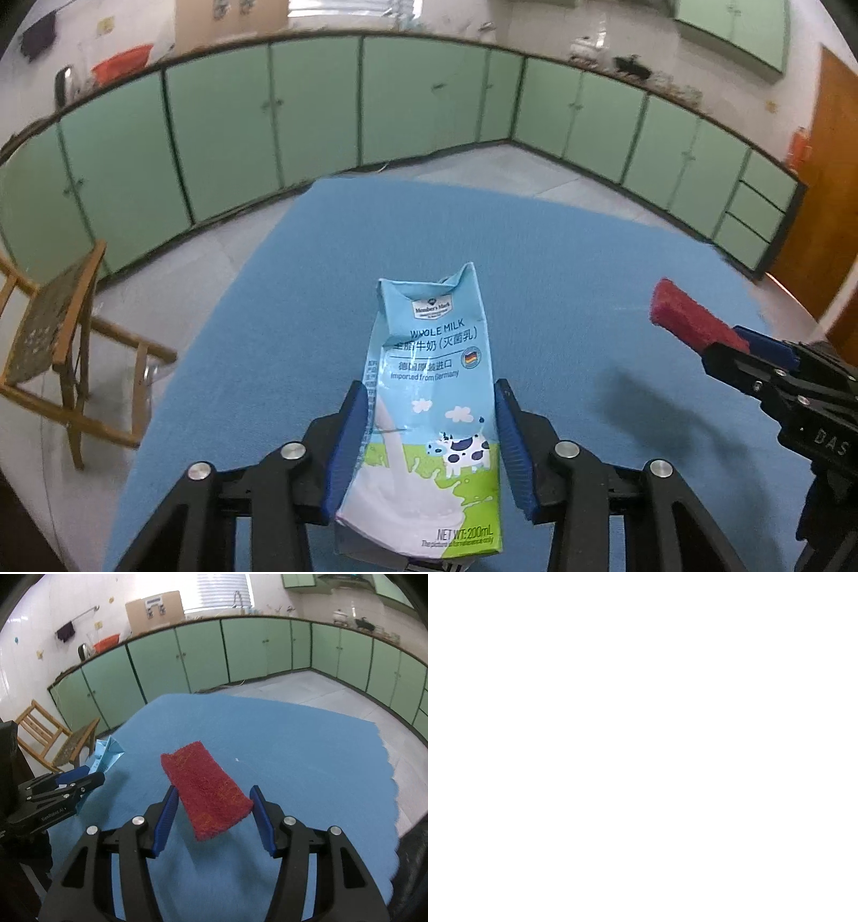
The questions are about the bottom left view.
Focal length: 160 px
> How wide must the gripper open to fit around the red sponge at pixel 206,788, in cm? Tell me briefly.
Close to 4.2 cm.
> What's the depth to the red sponge at pixel 206,788, in cm? Tell me briefly.
Depth: 12.2 cm.
